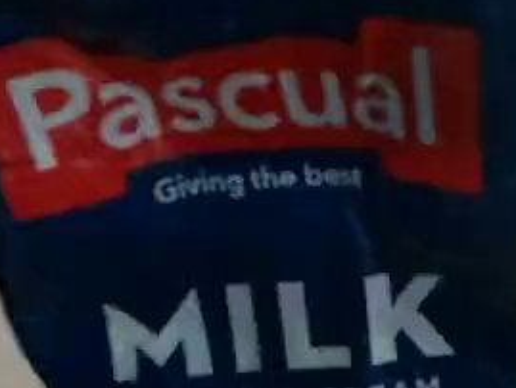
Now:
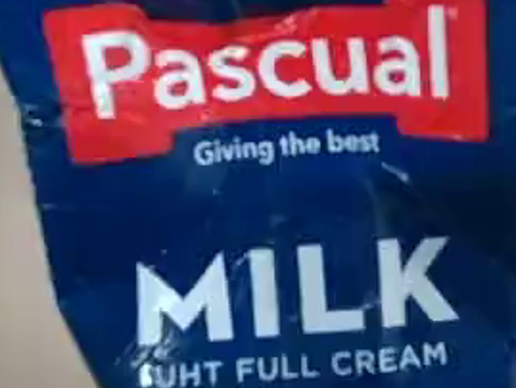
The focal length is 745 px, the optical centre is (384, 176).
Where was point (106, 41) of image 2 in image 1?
moved
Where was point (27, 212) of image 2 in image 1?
hidden
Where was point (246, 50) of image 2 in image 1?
moved
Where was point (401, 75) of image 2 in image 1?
moved
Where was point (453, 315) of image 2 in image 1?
moved
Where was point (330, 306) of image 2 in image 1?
moved
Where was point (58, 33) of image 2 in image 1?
moved
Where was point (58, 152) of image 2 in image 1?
moved
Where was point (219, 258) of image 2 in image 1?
moved
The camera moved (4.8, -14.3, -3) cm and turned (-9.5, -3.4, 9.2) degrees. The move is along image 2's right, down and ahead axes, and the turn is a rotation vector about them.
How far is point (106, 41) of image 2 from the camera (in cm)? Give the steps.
Match in image 1: it moved, so can't triangulate
Estimated depth ≈ 8.2 cm
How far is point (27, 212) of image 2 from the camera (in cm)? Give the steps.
Match in image 1: hidden, so can't triangulate
Estimated depth ≈ 51.3 cm
